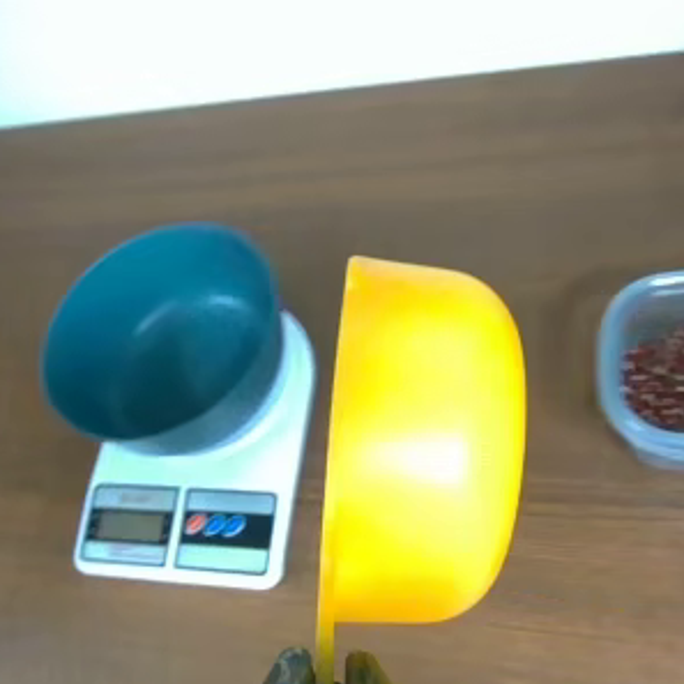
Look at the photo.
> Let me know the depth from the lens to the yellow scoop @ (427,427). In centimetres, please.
9.9 centimetres.
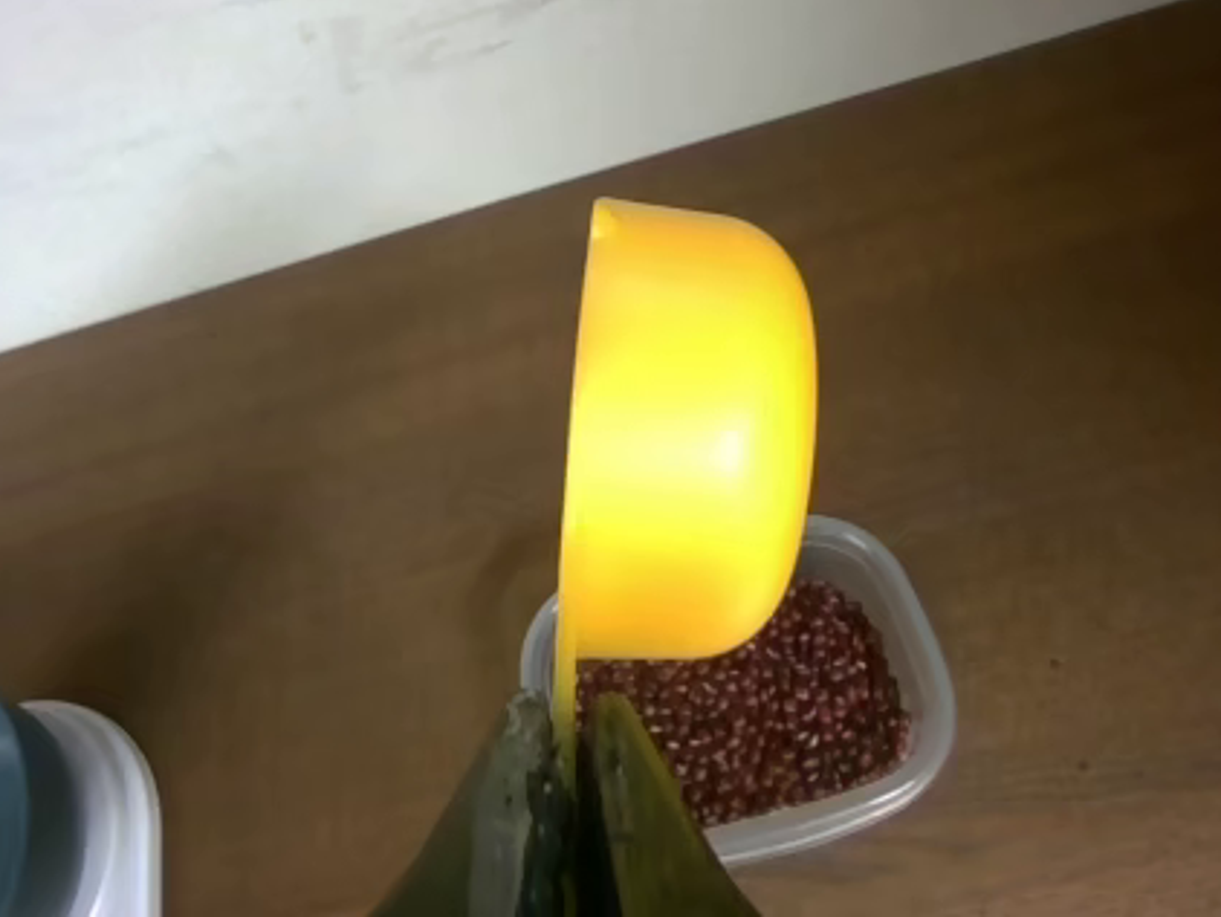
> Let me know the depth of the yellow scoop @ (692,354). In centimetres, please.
10.0 centimetres.
